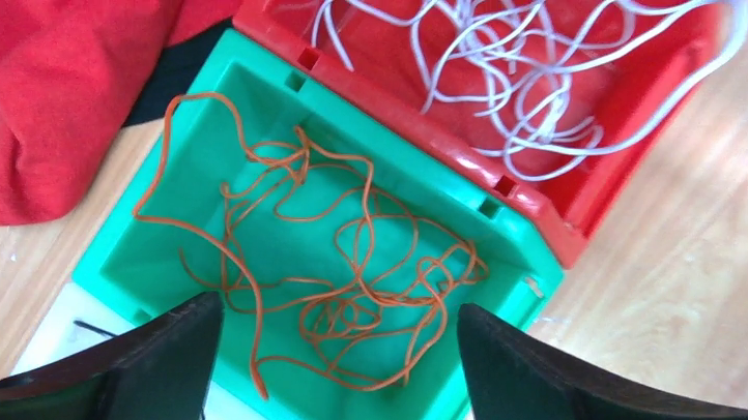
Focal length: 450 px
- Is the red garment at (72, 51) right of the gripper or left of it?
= left
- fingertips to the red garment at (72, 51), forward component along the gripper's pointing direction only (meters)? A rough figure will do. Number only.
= 0.13
